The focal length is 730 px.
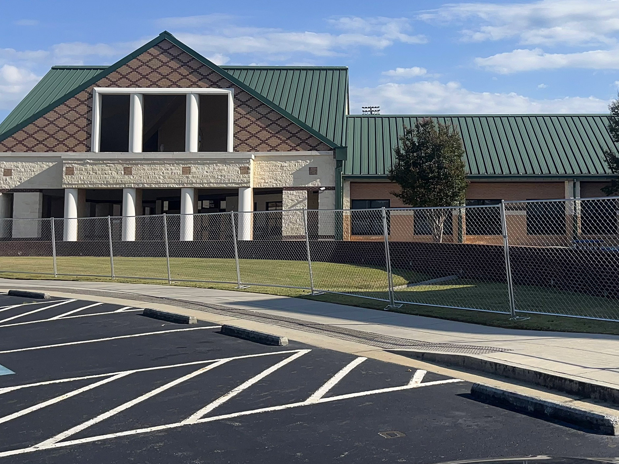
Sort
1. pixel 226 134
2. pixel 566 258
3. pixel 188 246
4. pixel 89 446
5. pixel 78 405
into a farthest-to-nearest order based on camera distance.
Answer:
pixel 226 134 > pixel 188 246 > pixel 566 258 > pixel 78 405 > pixel 89 446

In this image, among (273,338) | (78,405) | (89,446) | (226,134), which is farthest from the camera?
(226,134)

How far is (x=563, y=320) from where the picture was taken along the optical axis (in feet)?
38.1

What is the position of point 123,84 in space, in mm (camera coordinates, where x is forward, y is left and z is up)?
(33308, 8386, 6674)

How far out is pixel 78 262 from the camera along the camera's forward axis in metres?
28.4

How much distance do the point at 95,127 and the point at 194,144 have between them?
15.0 feet

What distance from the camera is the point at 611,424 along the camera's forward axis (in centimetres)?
575

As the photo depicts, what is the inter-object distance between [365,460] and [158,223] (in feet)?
98.6

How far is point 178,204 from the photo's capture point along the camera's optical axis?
1532 inches

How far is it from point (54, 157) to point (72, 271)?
982cm

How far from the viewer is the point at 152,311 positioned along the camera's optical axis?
13.9m

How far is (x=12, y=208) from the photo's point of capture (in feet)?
115

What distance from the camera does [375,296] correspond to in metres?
16.1

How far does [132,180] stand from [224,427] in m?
27.8

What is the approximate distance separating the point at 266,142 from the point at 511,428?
27.9 meters

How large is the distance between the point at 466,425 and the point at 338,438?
44.8 inches

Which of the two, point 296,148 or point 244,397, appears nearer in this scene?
point 244,397

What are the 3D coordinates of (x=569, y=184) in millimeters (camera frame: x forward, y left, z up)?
(32194, -11733, 2147)

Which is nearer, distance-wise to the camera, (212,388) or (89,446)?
(89,446)

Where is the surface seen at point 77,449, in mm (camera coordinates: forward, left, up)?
(5806, 1770, -1658)

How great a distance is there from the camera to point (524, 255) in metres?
16.6

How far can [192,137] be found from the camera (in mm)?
32896

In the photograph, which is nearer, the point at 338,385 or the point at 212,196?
the point at 338,385
